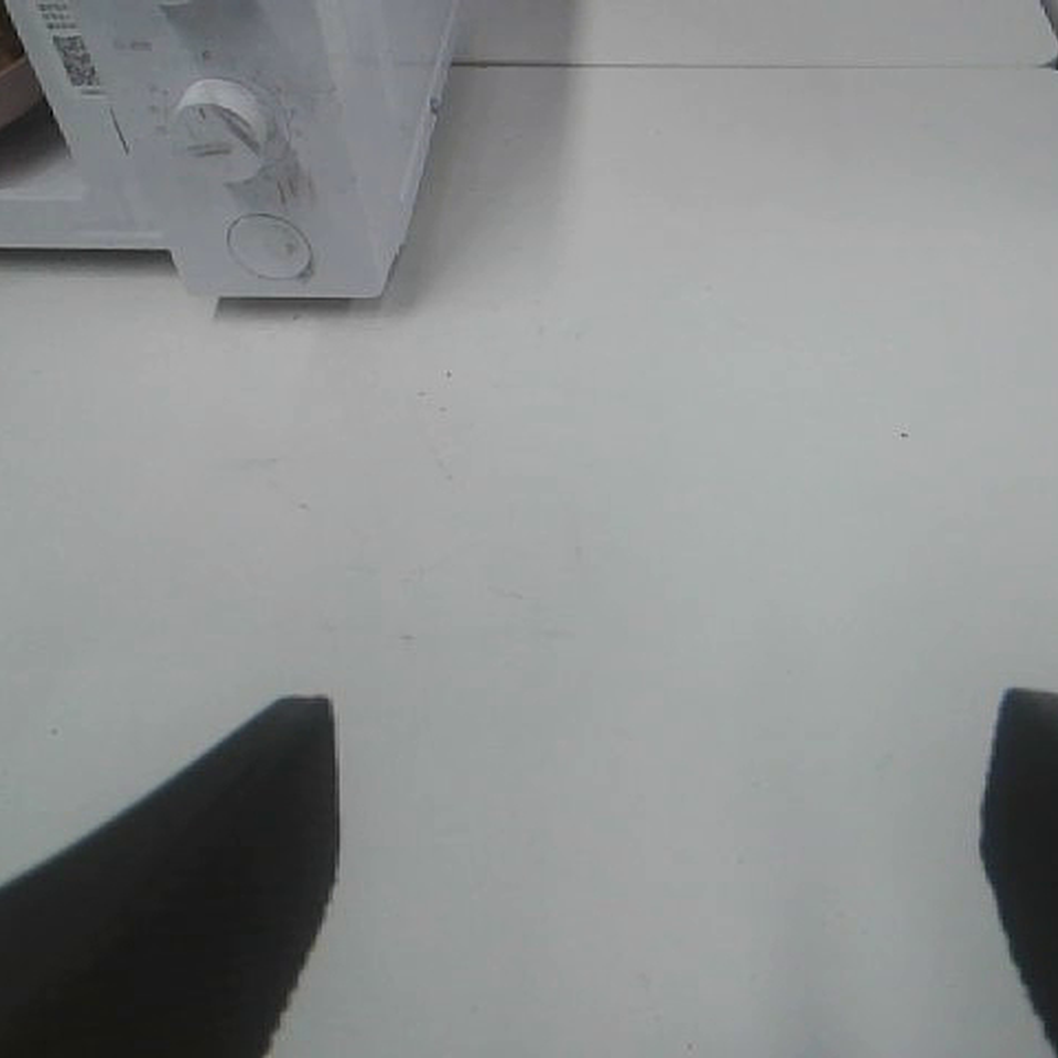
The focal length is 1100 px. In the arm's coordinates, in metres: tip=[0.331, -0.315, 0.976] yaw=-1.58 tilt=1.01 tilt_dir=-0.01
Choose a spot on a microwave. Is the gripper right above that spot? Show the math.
Microwave: pixel (336, 133)
Where the gripper would land: below the image
Offset right in the image ≈ -0.128 m
Offset up in the image ≈ 0.343 m
Image right, in the arm's axes = (cos(yaw), sin(yaw)) = (cos(-1.58), sin(-1.58)) = (-0.009, -1.000)
Image up, in the arm's axes = (-sin(yaw), cos(yaw)) = (1.000, -0.009)
Move = offset right · image right + offset up · image up = -0.128 · (-0.009, -1.000) + 0.343 · (1.000, -0.009) = (0.344, 0.125) m
Target = tip + move = (0.331, -0.315) + (0.344, 0.125) = (0.675, -0.190) m
Length of the move = √(0.344² + 0.125²) = 0.366 m
Lined up (within 0.02 m)? 0.366 ≥ 0.02, so no
